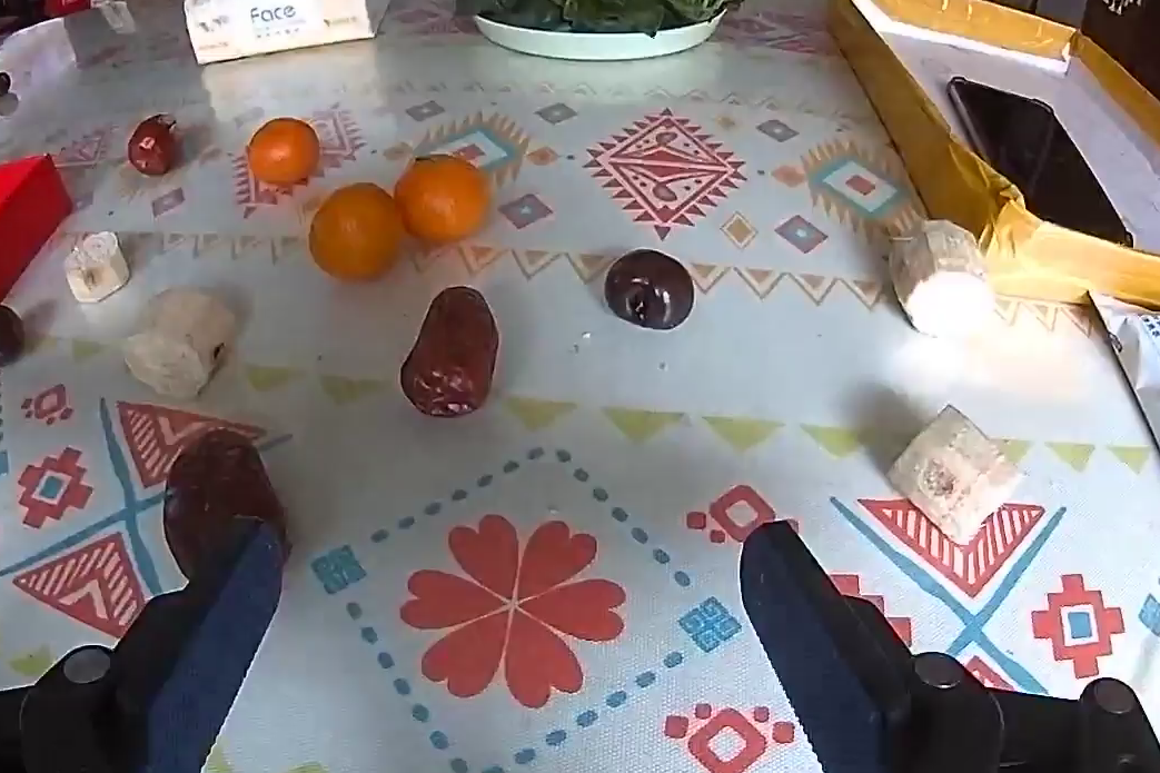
To grasp the wrinkled date at column 448, row 373, the gripper must open about 2.4 cm.
The yellow box at column 1034, row 258 has a depth from the camera of 20.1 cm.
Taking its longest dimension, the wrinkled date at column 448, row 373 measures about 4.0 cm.
The wrinkled date at column 448, row 373 appears at a camera distance of 19.2 cm.
